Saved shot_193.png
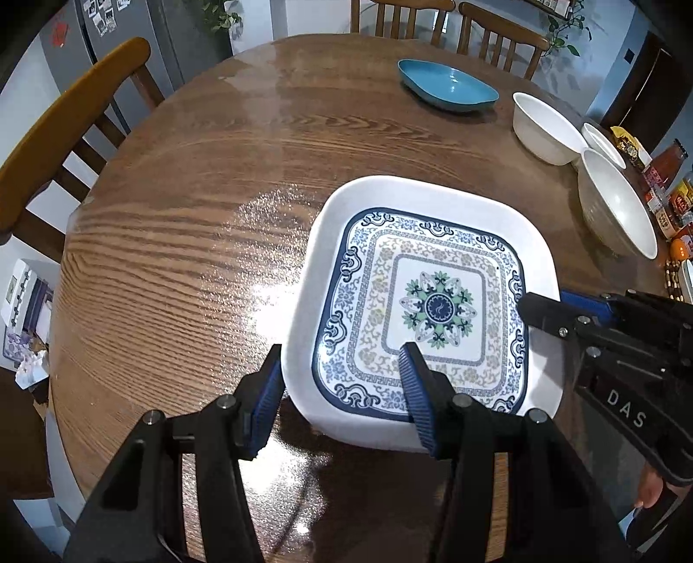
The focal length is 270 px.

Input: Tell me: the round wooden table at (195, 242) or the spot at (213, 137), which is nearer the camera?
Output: round wooden table at (195, 242)
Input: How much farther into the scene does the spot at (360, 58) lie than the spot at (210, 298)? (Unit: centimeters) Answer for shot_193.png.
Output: 16.1
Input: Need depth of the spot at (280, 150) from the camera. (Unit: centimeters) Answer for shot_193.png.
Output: 20.7
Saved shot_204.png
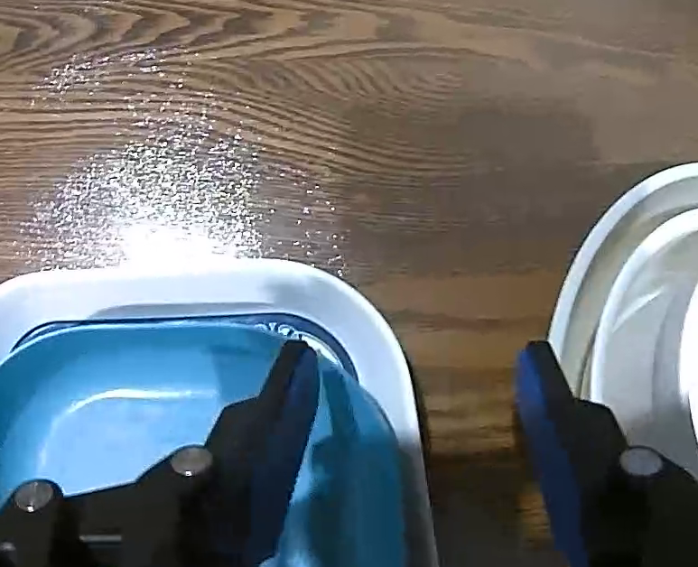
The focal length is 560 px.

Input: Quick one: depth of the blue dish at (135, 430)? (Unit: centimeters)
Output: 15.5
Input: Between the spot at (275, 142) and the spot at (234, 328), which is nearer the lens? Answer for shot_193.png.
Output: spot at (234, 328)
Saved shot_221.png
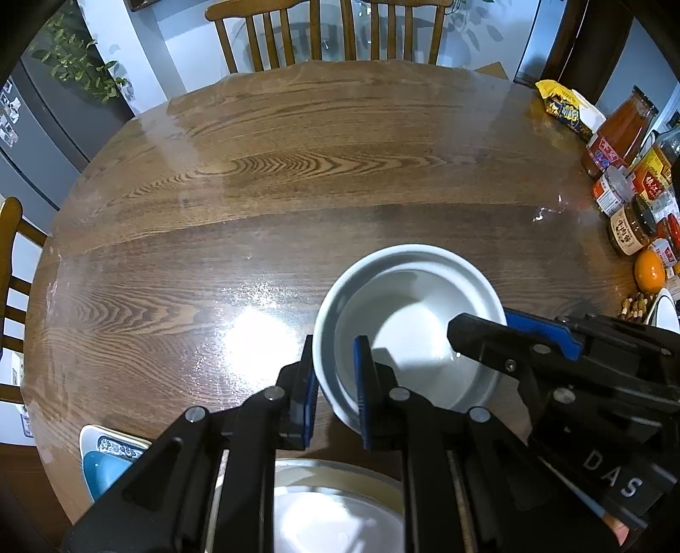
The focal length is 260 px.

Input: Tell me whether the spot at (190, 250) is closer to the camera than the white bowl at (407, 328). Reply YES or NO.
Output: NO.
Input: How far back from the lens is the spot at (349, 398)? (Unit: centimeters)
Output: 10.2
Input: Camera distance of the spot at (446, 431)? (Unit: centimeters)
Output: 6.4
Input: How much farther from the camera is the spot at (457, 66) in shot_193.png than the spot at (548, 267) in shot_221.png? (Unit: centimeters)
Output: 15.0
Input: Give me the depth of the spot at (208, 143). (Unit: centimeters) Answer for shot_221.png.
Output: 26.1
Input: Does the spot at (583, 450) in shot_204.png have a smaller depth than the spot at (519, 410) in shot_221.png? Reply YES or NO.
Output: YES.
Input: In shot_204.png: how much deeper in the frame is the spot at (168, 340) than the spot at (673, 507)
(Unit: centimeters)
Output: 8.5
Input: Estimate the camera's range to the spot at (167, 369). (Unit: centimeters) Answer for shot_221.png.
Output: 16.8
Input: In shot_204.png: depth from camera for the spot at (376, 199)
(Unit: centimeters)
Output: 19.3
